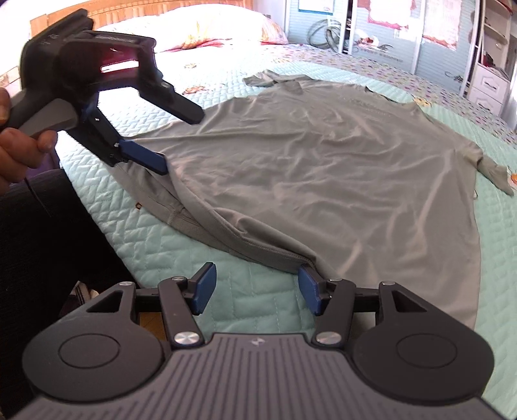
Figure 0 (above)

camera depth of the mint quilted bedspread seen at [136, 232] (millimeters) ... 203
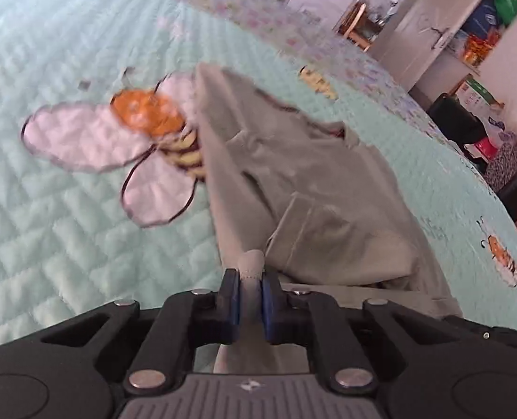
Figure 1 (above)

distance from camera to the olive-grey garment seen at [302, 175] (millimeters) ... 273
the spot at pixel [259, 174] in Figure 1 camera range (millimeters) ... 243
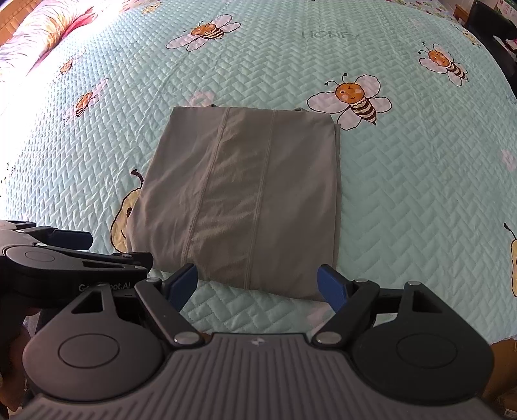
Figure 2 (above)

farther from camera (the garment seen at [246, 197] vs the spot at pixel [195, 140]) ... spot at pixel [195, 140]
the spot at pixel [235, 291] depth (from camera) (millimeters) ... 250
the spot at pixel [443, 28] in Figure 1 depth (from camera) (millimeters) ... 2092
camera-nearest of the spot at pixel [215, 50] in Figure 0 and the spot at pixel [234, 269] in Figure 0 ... spot at pixel [234, 269] in Figure 0
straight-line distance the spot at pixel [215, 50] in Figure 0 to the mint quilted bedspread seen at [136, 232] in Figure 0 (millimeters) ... 1189
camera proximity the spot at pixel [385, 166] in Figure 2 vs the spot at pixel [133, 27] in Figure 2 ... spot at pixel [385, 166] in Figure 2
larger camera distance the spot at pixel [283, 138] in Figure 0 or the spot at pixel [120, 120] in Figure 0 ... spot at pixel [120, 120] in Figure 0
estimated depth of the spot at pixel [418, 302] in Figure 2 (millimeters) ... 75
